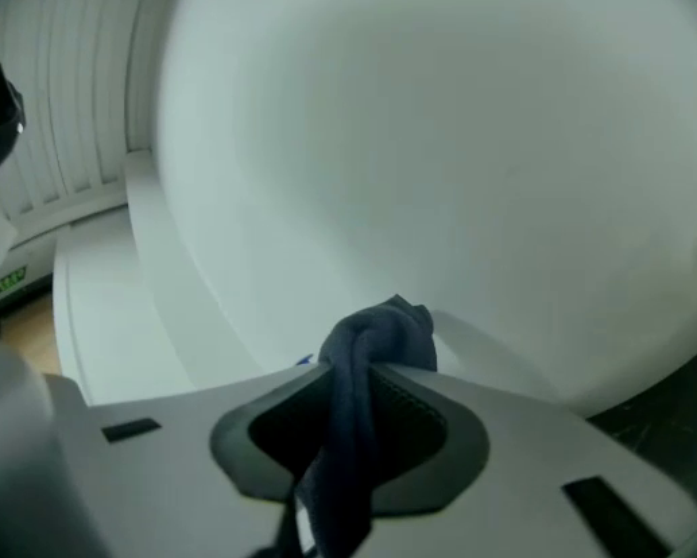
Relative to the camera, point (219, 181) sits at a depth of 0.314 metres.
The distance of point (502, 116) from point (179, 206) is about 0.894 metres.
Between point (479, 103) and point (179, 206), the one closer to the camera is point (479, 103).
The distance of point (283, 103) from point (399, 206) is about 0.163 metres.
